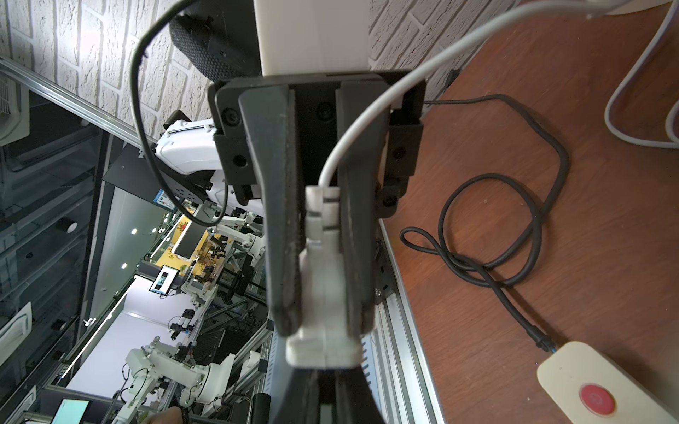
The range from the camera to the spot at (466, 322) is twenty-eight centimetres.
From the camera's viewpoint, the closer of the spot at (534, 178) and the spot at (419, 16) is the spot at (534, 178).
The depth at the spot at (587, 335) is nineteen centimetres.
Measured from the camera, the spot at (493, 132) is thirty-six centimetres away.
The spot at (462, 130) sits forty-two centimetres from the camera.
